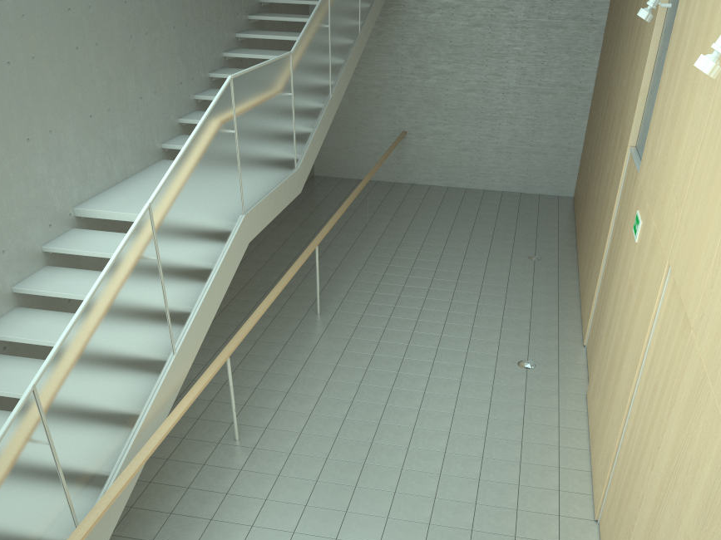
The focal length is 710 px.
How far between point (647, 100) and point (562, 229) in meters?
4.75

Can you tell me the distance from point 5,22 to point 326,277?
15.0ft

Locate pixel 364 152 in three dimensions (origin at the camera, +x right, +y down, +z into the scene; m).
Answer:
(0.08, -1.98, 13.79)

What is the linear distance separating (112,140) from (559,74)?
7915 mm

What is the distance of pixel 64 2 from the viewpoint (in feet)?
21.6

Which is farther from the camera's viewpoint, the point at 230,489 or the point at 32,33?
the point at 32,33

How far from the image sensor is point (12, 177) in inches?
231

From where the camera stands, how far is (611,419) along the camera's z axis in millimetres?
5175

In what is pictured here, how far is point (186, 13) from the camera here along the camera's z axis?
8.78m

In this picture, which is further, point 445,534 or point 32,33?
point 32,33

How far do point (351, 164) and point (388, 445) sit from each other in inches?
338

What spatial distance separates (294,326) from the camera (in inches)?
322

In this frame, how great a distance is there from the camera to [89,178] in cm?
689

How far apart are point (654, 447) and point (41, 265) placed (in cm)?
498

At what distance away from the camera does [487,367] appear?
24.1 feet

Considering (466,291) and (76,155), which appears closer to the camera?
(76,155)

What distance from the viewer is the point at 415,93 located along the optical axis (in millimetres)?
13265

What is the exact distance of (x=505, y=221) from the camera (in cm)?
1186

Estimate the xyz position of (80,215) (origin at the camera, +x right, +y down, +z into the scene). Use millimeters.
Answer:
(-2435, -430, 6636)

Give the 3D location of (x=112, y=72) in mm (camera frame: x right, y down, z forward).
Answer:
(-2240, -1691, 7291)

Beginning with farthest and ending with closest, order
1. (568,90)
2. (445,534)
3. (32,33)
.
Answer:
(568,90) > (32,33) > (445,534)

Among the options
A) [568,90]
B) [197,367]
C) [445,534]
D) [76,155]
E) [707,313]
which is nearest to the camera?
[707,313]

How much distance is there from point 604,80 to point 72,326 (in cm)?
890
